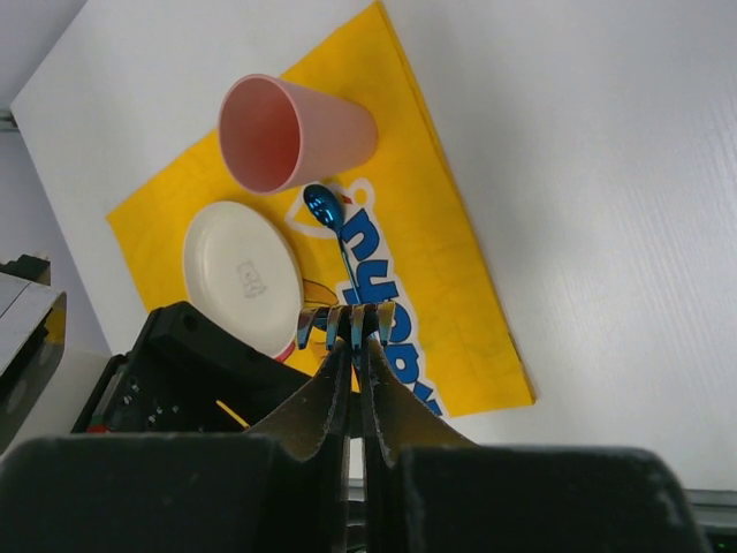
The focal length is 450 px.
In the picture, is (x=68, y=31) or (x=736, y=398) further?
(x=68, y=31)

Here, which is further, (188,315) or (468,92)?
(468,92)

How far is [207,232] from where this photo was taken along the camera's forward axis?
0.567 meters

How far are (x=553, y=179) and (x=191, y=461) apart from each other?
1.217ft

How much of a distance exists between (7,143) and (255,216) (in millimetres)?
639

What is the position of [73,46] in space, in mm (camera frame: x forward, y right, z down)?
(637, -422, -334)

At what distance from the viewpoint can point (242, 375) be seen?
20.0 cm

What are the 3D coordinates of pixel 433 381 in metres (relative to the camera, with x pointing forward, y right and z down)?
(0.461, 0.066, 0.104)

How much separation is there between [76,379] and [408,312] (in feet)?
1.064

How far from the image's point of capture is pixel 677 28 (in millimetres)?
291

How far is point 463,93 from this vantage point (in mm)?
373

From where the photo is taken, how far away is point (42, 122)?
0.736 m

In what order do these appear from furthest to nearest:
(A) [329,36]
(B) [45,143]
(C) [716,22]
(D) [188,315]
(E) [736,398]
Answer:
1. (B) [45,143]
2. (A) [329,36]
3. (E) [736,398]
4. (C) [716,22]
5. (D) [188,315]

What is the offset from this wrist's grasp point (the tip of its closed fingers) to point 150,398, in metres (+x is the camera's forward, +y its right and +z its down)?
(0.030, -0.084, 0.027)

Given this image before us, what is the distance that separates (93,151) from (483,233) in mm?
608

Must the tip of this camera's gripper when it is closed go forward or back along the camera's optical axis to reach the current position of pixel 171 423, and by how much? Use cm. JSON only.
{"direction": "forward", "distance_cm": 3.6}

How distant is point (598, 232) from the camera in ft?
1.142

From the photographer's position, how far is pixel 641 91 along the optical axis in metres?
0.310

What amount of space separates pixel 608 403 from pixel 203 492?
417 mm

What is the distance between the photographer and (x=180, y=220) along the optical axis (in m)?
0.606

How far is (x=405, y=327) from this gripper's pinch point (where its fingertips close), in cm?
31.6

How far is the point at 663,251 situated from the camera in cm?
32.8

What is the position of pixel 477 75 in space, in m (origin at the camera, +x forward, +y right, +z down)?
(0.364, 0.088, -0.166)

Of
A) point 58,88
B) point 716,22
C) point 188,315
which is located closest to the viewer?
point 188,315

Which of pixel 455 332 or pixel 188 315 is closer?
pixel 188 315

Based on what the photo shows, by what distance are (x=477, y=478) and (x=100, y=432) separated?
0.165m

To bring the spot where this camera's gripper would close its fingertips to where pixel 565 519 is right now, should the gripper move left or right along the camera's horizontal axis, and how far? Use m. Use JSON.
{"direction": "right", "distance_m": 0.017}
